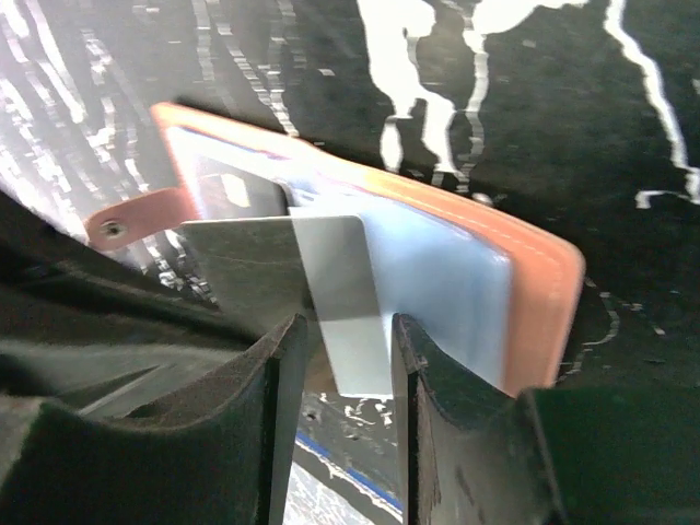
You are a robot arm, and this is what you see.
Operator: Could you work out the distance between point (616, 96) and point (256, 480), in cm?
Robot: 9.4 centimeters
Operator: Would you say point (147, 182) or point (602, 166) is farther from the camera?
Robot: point (147, 182)
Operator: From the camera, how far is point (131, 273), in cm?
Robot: 15.9 centimeters
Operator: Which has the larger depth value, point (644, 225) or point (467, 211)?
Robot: point (467, 211)
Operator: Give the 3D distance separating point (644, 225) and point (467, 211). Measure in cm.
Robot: 3.6 centimeters
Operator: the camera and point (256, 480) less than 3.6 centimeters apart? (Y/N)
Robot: N
